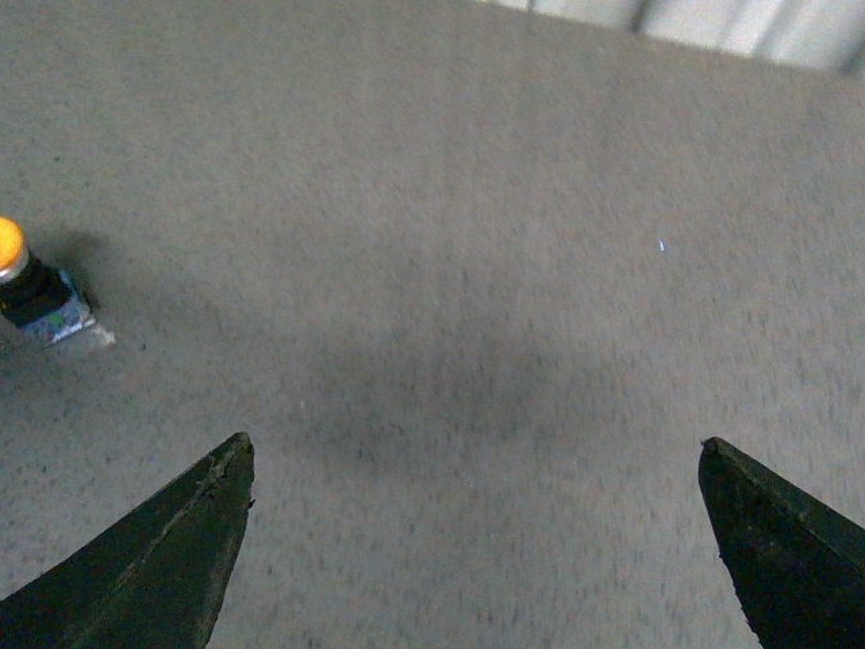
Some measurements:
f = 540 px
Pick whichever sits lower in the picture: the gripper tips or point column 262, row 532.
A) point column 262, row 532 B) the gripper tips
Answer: A) point column 262, row 532
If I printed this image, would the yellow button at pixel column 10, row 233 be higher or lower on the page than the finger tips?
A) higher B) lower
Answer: A) higher
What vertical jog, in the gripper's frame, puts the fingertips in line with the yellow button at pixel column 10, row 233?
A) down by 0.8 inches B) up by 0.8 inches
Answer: A) down by 0.8 inches
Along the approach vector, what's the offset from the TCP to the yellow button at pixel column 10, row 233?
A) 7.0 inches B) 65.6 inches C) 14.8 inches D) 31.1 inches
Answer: A) 7.0 inches
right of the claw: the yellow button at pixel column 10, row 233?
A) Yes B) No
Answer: B) No
